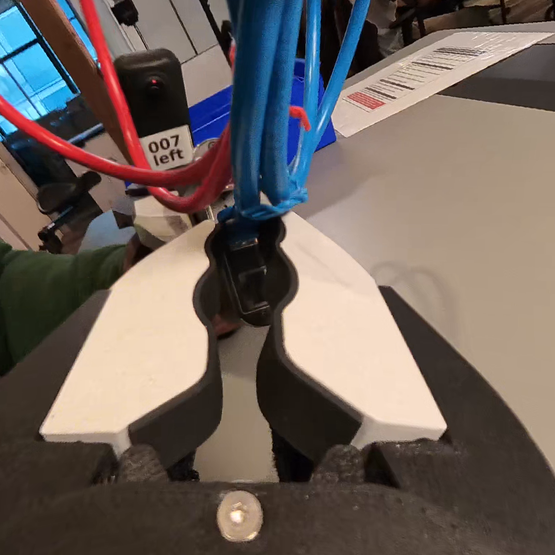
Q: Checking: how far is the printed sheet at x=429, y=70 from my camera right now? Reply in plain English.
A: I'd estimate 57.4 centimetres.
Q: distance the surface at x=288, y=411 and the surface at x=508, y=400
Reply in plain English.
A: Approximately 16.6 centimetres.
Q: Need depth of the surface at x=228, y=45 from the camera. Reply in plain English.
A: It's roughly 320.8 centimetres from the lens.
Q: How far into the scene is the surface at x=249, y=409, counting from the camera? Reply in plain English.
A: Estimated at 25.2 centimetres.
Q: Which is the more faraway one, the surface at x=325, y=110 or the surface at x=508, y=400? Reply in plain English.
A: The surface at x=508, y=400.
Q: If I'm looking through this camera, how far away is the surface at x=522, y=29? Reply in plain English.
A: Close to 55.5 centimetres.
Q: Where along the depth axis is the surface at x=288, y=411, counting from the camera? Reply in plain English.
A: I'd say 7.3 centimetres.
